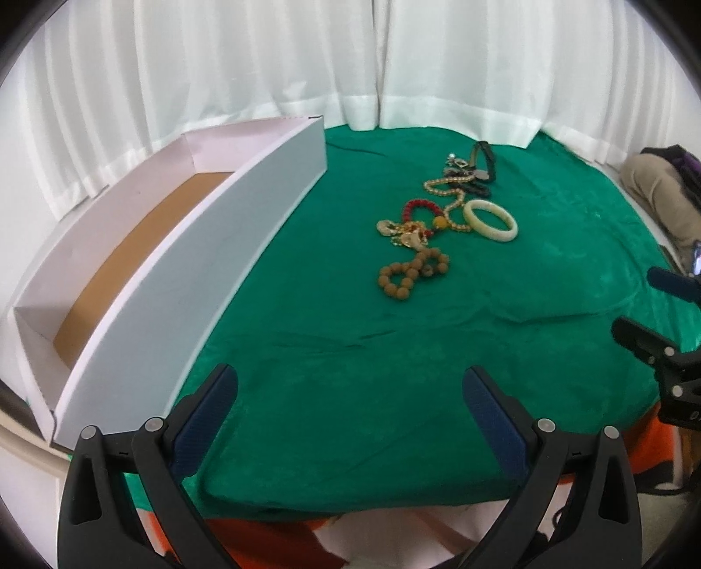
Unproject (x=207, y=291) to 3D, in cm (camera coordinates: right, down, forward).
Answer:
(-12.0, 0.2, 20.9)

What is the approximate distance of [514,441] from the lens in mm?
60

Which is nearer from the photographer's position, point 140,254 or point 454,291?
point 454,291

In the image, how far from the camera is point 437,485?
0.433 feet

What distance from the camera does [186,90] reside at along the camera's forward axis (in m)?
0.444

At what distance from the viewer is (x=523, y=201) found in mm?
338

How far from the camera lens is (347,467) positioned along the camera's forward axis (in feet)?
0.477

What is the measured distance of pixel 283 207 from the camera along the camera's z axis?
30.4 centimetres

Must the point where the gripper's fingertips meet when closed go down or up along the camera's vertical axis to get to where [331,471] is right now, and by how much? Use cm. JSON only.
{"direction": "down", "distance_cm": 8.1}

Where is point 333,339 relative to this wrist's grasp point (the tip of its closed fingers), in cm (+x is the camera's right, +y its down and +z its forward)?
(-1.2, 0.4, 7.9)

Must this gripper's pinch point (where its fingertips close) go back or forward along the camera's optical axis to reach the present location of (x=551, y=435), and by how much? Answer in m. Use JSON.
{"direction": "back", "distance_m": 0.076}

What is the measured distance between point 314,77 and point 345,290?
1.704 ft

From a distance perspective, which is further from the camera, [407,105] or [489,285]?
[407,105]

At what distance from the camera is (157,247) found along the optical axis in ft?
0.513

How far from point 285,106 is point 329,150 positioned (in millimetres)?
180

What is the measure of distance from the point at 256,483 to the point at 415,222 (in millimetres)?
289

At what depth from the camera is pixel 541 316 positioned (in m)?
0.206

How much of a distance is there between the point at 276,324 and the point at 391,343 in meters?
0.096

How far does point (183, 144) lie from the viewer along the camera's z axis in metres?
0.393

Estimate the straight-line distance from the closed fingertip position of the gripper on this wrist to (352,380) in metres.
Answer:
0.063

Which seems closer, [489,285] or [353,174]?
[489,285]

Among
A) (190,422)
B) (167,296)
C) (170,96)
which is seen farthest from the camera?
(170,96)

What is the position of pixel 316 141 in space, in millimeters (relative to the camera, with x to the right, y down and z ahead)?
(-46, -212, 344)

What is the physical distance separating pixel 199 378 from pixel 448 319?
8.37 inches

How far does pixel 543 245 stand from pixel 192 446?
14.63 inches

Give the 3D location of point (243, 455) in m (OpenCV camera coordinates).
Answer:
(-0.072, 0.113, 0.149)

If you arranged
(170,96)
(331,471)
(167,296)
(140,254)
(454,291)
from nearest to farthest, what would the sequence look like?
(331,471) → (167,296) → (454,291) → (140,254) → (170,96)
